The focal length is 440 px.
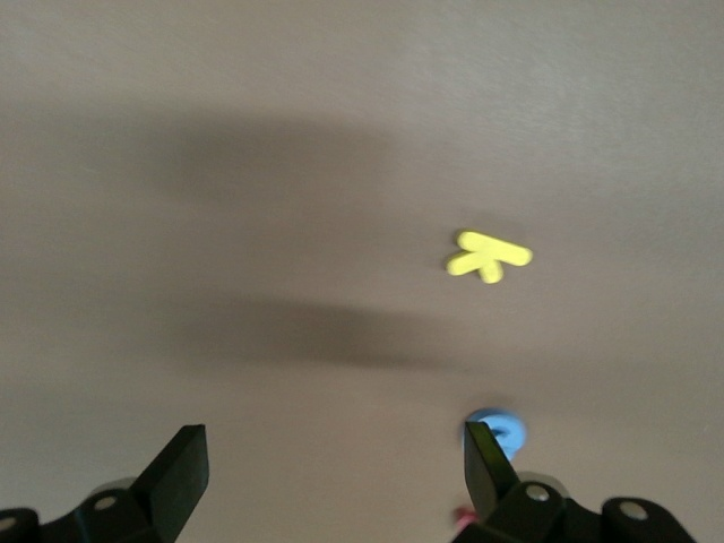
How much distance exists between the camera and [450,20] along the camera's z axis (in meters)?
0.18

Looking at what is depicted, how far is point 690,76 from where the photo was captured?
18.2cm

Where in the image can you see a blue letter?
[499, 433]

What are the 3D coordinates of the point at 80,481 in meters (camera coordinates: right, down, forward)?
(-0.171, 0.126, 0.262)

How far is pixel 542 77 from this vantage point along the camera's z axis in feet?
0.60

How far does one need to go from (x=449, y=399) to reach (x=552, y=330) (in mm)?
65

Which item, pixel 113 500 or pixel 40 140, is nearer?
pixel 113 500

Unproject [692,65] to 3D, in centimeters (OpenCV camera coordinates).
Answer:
(13.7, -8.7, 18.1)

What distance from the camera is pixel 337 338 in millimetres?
226

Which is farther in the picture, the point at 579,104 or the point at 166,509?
the point at 579,104

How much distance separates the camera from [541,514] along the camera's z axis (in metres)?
0.10

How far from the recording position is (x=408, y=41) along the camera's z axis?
0.594ft

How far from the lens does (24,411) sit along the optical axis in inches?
9.70

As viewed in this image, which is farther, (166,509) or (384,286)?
(384,286)

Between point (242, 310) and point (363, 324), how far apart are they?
6.2 centimetres

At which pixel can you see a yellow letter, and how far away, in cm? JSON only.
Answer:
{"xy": [488, 256], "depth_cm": 20.1}

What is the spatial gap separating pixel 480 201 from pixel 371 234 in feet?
0.17

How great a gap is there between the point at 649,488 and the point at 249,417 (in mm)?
233

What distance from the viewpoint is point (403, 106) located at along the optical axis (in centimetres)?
18.9
